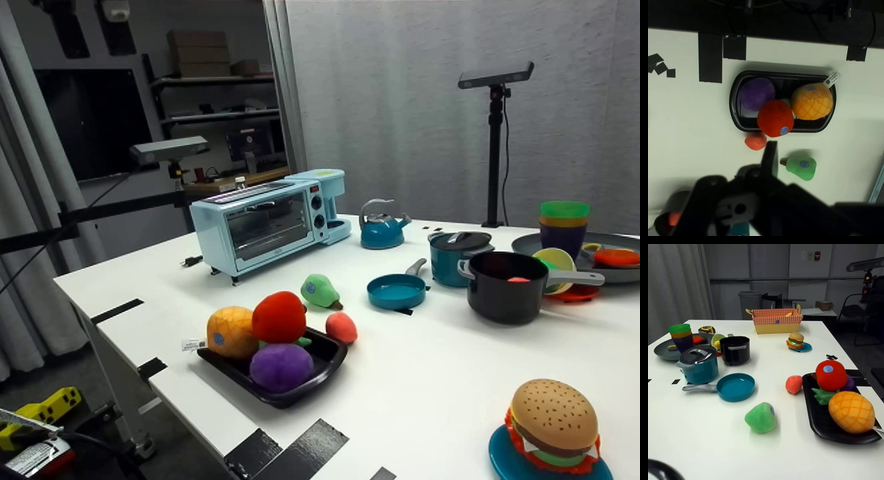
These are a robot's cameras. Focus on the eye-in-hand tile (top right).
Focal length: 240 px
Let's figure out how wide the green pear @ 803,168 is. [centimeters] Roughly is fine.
~8 centimeters.

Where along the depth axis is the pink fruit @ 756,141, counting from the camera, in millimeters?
~587 millimeters.

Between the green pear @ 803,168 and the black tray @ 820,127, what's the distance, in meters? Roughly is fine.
~0.12 meters.

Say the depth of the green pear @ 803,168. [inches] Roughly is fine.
~25 inches.

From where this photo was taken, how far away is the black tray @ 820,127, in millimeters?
~630 millimeters.

